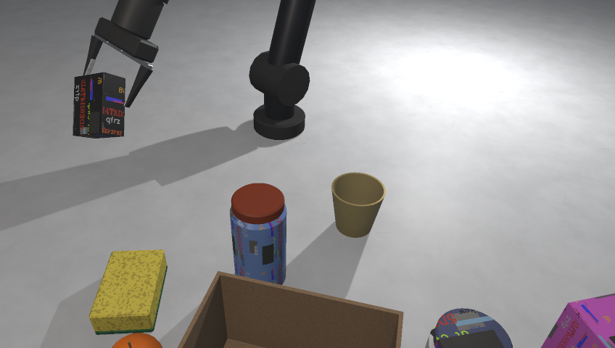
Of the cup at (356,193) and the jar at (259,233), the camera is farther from the cup.
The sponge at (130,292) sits 56.2 cm from the camera.
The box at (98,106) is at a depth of 64.4 cm.
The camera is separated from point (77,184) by 78.6 cm.
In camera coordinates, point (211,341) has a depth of 49.3 cm.
